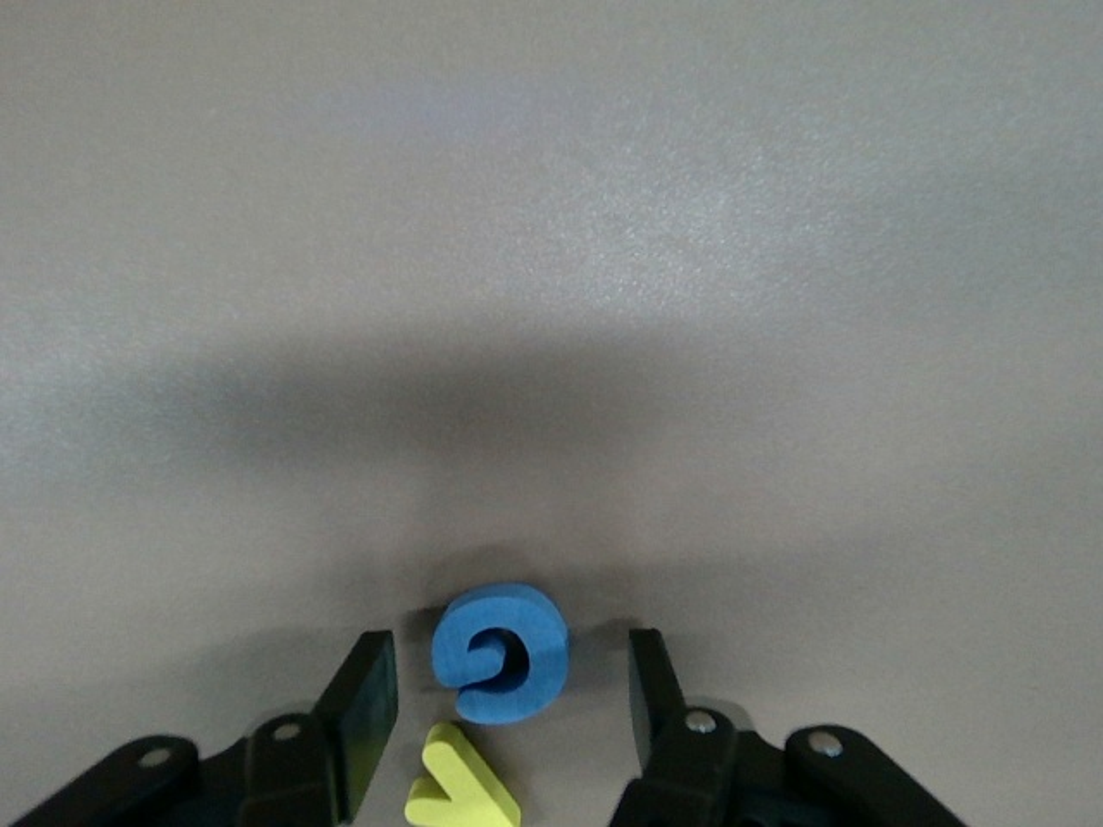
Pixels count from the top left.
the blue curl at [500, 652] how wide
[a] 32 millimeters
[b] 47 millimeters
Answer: a
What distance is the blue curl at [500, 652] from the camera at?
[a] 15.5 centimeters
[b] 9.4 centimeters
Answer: a
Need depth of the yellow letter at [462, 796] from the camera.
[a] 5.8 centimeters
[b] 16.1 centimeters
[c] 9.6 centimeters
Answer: b
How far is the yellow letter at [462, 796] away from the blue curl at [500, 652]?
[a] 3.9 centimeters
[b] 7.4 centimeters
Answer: a
